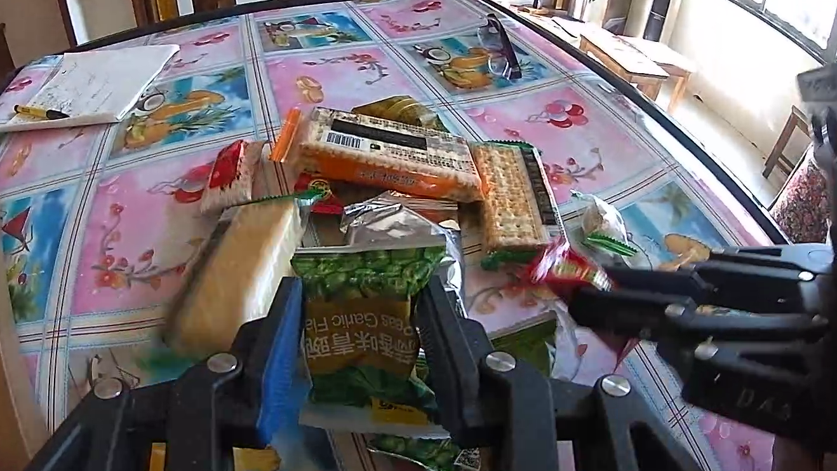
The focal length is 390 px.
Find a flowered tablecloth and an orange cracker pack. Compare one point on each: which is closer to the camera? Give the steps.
Flowered tablecloth: at (587, 114), depth ≈ 31.0 cm
Orange cracker pack: at (396, 156), depth ≈ 22.0 cm
Depths: 22.0 < 31.0
Closer to the camera: orange cracker pack
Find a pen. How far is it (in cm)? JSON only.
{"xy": [40, 113], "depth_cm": 31.4}
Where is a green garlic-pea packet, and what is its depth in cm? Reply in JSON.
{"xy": [364, 318], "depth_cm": 11.4}
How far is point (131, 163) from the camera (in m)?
0.26
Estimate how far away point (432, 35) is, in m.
0.45
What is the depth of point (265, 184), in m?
0.24
